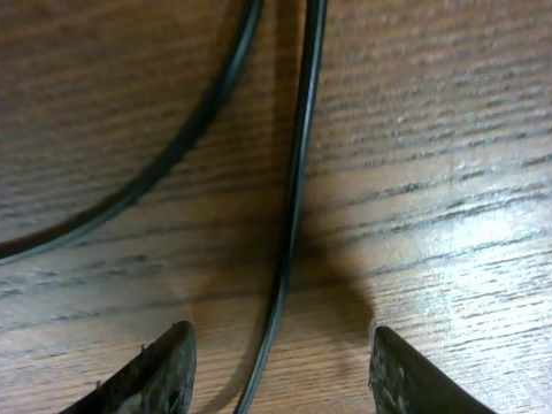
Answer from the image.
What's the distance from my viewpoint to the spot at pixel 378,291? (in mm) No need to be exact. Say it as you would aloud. Ninety-three millimetres
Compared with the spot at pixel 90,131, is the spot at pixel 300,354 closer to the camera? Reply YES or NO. NO
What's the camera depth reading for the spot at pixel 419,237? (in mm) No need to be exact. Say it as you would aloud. Eighty-six millimetres
